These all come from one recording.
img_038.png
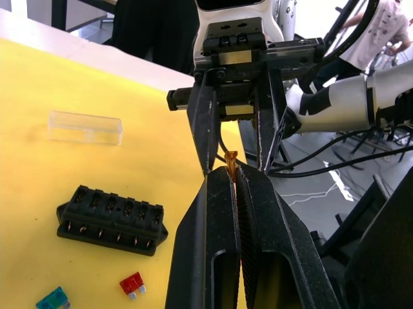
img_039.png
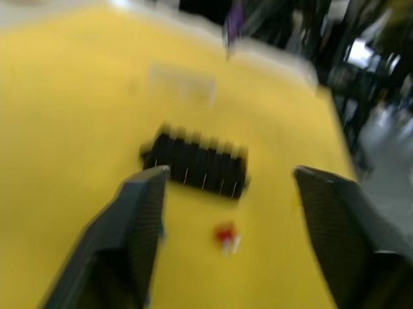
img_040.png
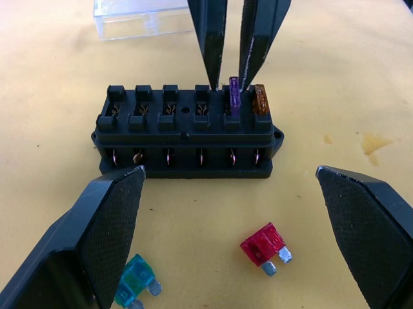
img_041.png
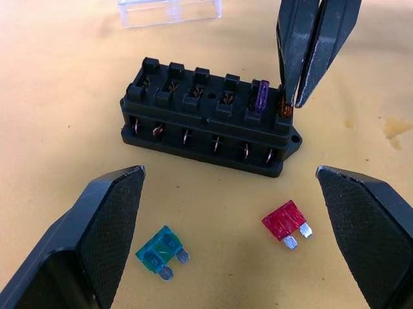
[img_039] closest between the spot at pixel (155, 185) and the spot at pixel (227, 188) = spot at pixel (155, 185)
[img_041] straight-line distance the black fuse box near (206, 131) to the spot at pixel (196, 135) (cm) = 0.8
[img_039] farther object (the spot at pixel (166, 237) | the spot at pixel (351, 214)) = spot at pixel (166, 237)
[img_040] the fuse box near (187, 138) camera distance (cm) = 13.5
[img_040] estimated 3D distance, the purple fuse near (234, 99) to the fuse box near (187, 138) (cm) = 3.1
